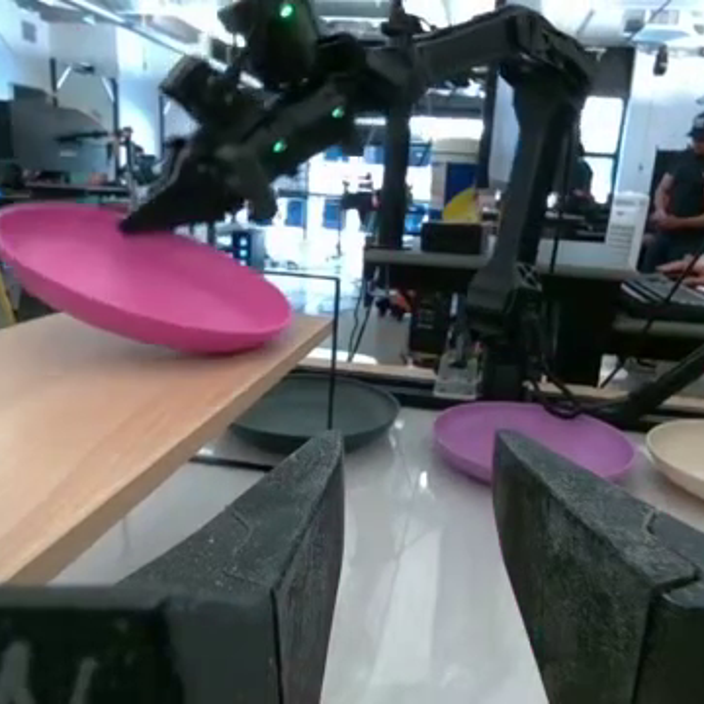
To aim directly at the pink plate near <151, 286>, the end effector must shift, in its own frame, down.
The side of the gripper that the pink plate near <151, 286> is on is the left.
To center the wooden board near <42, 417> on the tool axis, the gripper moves 16.3 cm to the left and 7.3 cm down.
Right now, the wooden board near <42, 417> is 25.0 cm from the gripper tips.
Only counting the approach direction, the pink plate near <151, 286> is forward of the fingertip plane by 36.9 cm.
